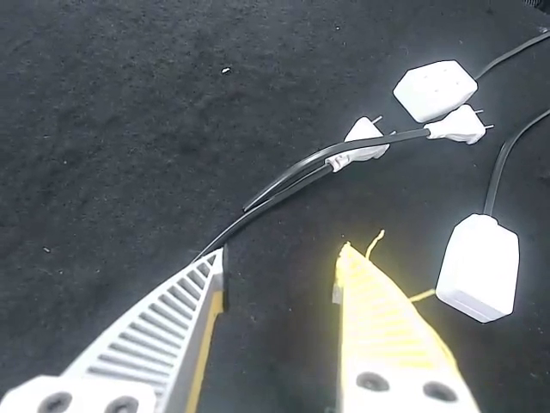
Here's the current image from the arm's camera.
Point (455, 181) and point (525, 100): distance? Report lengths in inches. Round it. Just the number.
4
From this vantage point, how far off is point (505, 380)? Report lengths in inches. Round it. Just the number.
7
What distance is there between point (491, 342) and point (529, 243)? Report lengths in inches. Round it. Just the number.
3
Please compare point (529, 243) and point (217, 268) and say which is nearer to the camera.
point (217, 268)
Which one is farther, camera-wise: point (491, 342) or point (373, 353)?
point (491, 342)
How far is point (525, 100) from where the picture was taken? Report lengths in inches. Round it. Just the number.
11
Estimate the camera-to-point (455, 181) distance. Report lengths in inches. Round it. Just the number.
9
